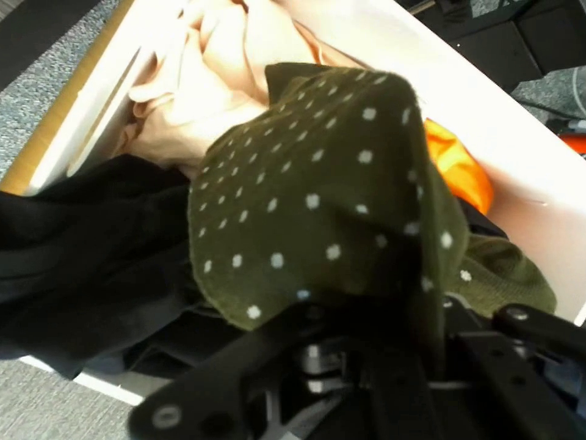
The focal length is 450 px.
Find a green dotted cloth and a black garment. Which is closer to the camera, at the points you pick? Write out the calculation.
Green dotted cloth: at (327, 217), depth: about 12.0 cm
Black garment: at (55, 266), depth: about 24.2 cm
Comparison: 12.0 < 24.2
Closer: green dotted cloth
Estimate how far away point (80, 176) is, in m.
0.269
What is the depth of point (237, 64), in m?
0.302
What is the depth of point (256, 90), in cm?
30.8
